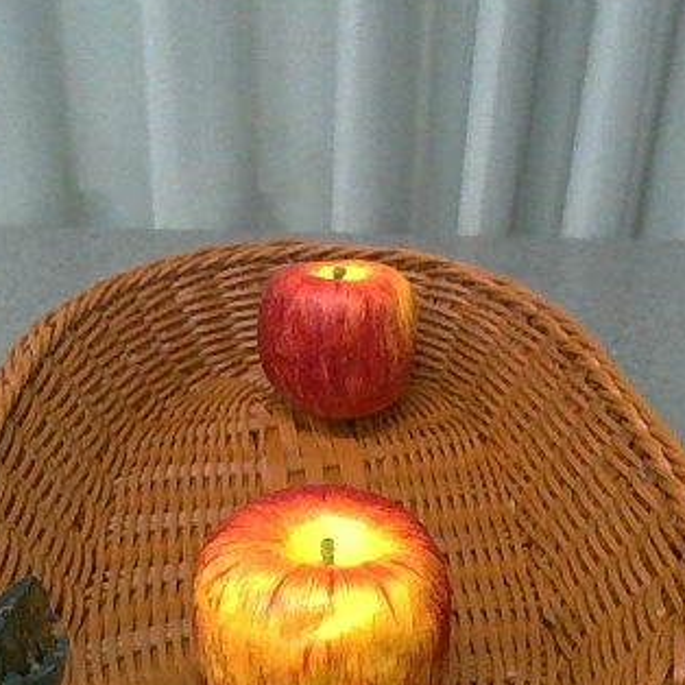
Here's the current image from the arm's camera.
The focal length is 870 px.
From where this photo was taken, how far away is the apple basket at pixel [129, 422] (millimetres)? Somewhere near 392 millimetres.
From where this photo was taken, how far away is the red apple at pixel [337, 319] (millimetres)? Somewhere near 357 millimetres.
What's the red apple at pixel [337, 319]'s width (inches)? roughly 2.7 inches
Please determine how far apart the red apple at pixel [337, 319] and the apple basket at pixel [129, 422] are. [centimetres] ~10.7 centimetres
